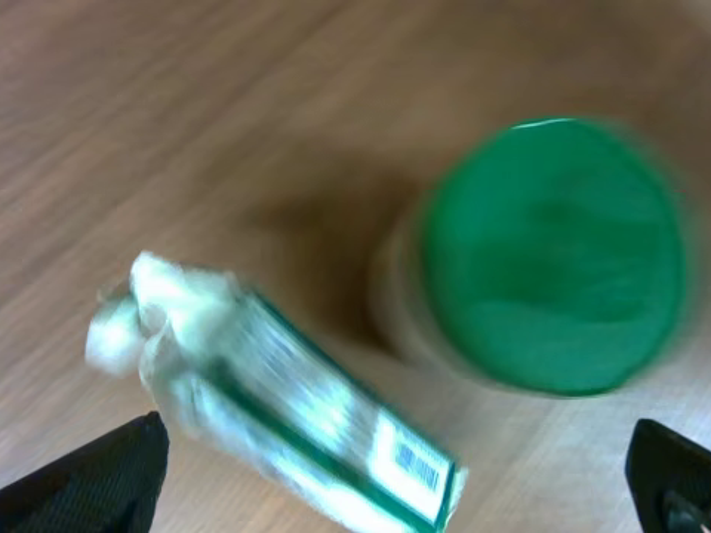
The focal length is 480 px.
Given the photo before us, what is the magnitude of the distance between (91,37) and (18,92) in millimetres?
32

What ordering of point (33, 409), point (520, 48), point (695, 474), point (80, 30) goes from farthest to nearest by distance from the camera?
point (520, 48)
point (80, 30)
point (33, 409)
point (695, 474)

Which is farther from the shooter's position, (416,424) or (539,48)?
(539,48)

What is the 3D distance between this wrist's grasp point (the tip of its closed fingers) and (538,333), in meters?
0.038

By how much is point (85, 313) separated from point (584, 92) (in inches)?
8.80

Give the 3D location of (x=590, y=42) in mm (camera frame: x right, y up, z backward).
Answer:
(112, 107, -218)

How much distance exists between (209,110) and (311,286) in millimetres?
78

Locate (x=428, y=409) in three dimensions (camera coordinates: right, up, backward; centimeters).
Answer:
(2.8, -5.4, -18.1)

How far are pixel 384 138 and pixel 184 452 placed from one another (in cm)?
13.8

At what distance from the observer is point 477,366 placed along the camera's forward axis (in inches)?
4.06

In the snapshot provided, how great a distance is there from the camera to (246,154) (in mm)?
187

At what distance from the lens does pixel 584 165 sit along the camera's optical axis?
10.7 centimetres

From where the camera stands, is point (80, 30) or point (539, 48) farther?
point (539, 48)

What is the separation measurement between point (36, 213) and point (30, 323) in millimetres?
37

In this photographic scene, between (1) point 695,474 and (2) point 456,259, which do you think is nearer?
(1) point 695,474

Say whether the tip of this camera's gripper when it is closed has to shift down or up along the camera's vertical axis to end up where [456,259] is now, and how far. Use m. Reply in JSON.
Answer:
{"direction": "up", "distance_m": 0.036}

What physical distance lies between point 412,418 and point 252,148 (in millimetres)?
119

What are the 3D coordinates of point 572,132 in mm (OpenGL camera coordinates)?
(50, 31, -107)

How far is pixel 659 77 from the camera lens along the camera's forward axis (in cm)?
22.1

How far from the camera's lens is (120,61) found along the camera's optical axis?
185 mm

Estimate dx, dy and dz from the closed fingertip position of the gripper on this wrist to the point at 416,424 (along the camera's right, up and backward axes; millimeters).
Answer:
(15, -25, -86)

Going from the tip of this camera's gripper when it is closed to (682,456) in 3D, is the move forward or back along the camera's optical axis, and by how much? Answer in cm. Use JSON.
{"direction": "back", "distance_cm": 2.1}

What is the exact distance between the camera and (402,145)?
0.196 meters

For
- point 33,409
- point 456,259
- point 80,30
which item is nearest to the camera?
point 456,259

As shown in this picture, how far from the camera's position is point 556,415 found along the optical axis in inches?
7.40

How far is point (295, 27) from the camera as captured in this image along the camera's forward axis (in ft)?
0.647

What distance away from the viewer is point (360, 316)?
0.183m
